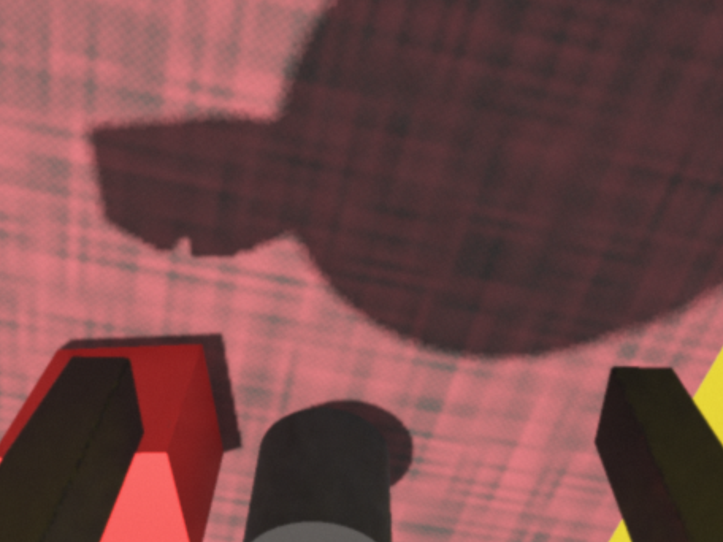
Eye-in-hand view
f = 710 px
Checking alignment with the cube near (162,465): does the arm go left or right? Tell me briefly.
Answer:
Left, judging by the image.
My fingers vs the cylinder near (319,519): how far apart, left to right in centimetres? Tell me briefly.
Answer:
Looks like 0.9cm left.
Estimate the camera's range to the cube near (162,465). (Unit: centimetres) Tell me briefly.
Answer:
Estimated at 13.5cm.
in gripper frame, up/down to the cube near (162,465) in centimetres? Tell me briefly.
Answer:
That's 2.9cm down, gripper frame.
